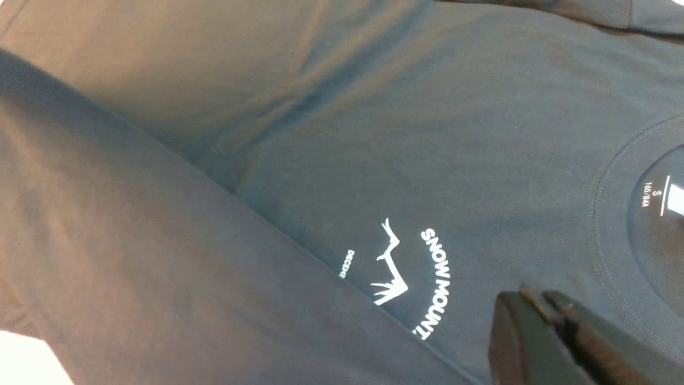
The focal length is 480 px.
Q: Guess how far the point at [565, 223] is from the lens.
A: Approximately 334 mm
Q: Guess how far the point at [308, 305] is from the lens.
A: Approximately 327 mm
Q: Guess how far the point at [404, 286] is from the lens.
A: Approximately 328 mm
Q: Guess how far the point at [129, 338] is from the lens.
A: Approximately 331 mm
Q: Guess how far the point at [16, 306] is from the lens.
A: Approximately 353 mm
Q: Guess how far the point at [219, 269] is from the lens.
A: Approximately 341 mm
